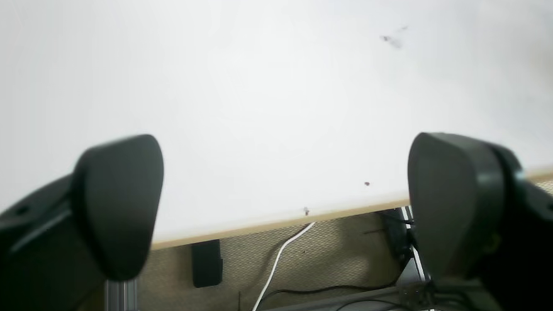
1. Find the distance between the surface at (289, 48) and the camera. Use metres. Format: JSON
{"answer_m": 0.226}
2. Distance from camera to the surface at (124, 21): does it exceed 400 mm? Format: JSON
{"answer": false}
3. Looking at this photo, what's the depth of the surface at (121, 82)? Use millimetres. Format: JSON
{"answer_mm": 244}
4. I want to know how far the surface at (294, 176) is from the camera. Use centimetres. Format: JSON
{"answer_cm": 19.6}
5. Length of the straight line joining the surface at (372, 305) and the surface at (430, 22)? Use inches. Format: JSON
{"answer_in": 29.6}
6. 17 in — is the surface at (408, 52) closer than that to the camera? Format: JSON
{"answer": true}
